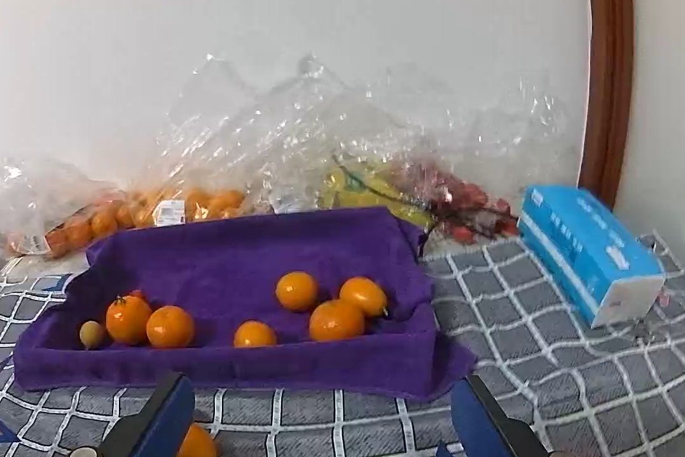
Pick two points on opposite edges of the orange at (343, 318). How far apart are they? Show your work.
Physical span ≈ 4.1 cm
Opposite edges: (309, 323), (363, 316)
Apparent span = √((363 - 309)² + (323 - 316)²) = 54 px
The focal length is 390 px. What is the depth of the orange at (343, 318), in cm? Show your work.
Depth = focal length × physical span / apparent span = 390 × 4.1 / 54 = 29.6 cm
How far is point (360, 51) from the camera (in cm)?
46.6
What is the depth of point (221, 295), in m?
0.369
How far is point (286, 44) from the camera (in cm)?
45.8
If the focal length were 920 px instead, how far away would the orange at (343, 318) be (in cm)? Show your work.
Depth = focal length × physical span / apparent span = 920 × 4.1 / 54 = 69.9 cm
